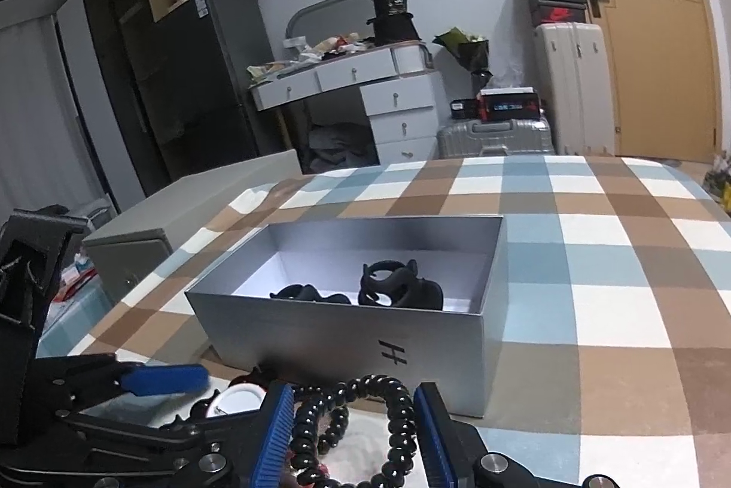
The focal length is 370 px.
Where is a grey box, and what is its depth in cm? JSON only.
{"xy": [316, 343], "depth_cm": 18.8}
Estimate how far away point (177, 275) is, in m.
0.42
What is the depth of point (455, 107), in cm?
139.4
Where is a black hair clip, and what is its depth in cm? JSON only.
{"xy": [409, 291], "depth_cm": 21.7}
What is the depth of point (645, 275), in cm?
21.5
